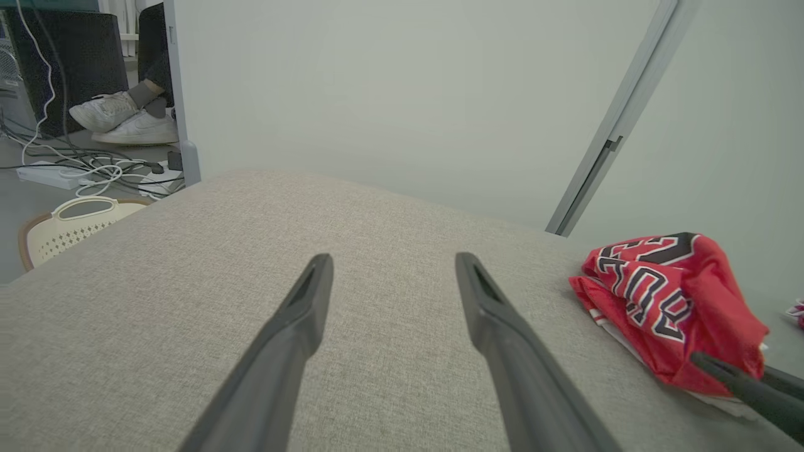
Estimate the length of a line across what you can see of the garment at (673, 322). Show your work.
True span ~ 11.0 cm
Opposite edges: (640, 361), (728, 261)
Span in pixels = sqrt((728 - 640)**2 + (361 - 261)**2) = 133 px
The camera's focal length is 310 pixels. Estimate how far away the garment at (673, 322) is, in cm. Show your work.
Distance = focal length * true span / span in pixels = 310 * 11.0 / 133 = 25.6 cm
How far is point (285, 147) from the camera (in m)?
0.769
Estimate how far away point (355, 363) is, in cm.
21.0
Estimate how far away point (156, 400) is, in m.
0.170
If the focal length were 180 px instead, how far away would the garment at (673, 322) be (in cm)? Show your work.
Distance = focal length * true span / span in pixels = 180 * 11.0 / 133 = 14.9 cm
